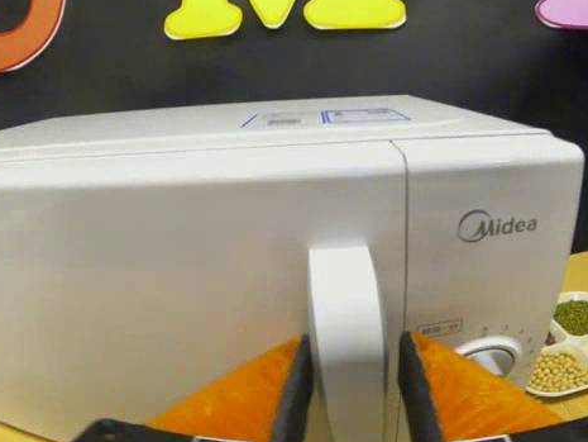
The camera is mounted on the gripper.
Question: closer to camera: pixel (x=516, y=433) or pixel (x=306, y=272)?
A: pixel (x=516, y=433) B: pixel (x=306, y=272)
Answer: A

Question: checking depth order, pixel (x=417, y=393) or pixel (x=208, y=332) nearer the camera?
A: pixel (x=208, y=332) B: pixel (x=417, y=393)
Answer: B

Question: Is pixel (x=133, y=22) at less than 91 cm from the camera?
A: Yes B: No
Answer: A

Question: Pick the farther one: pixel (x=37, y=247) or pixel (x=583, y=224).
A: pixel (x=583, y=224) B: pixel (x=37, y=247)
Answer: A

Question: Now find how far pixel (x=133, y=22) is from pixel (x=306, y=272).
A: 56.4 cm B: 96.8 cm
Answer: A

